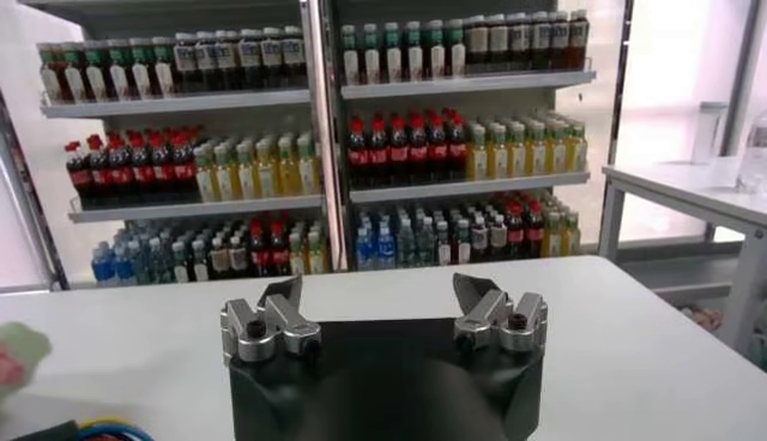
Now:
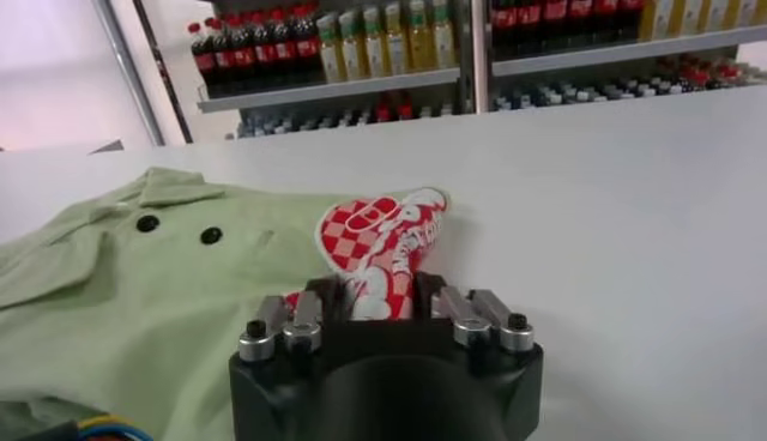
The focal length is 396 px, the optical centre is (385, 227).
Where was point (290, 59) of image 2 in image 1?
[167, 180]
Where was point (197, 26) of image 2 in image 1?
[75, 145]
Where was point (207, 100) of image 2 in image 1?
[81, 211]
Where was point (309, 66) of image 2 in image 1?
[186, 186]
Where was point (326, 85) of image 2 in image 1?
[201, 204]
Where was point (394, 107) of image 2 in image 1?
[268, 225]
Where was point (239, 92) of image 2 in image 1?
[114, 206]
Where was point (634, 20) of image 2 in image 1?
[461, 165]
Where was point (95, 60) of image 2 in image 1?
out of view
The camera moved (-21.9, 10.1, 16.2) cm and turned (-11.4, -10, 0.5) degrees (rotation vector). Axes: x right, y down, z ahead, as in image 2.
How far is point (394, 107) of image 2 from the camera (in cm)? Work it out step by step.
Same point in image 1: (268, 225)
Lens distortion: small
Without the rotation = (268, 225) rotated by (11.4, 10, -0.5) degrees = (338, 147)
Shift in x = 338 - 394 = -56 px
Pixels from centre = 338 - 385 = -47 px
Depth = (focal length * move right - pixels from centre * move ahead) / shift = (396 * (-21.9) - (-47) * 16.2) / (-56) = (-8672.4 - (-761.4)) / (-56) = -7911 / (-56) = 141.3 cm
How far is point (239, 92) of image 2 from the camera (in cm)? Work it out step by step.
Same point in image 1: (114, 206)
Lens distortion: small
Without the rotation = (114, 206) rotated by (11.4, 10, -0.5) degrees = (199, 133)
Shift in y = 133 - 92 = 41 px
Pixels from centre = 133 - 227 = -94 px
Depth = (focal length * move down - pixels from centre * move ahead) / shift = (396 * 10.1 - (-94) * 16.2) / 41 = (3999.6 - (-1522.8)) / 41 = 5522.4 / 41 = 134.7 cm
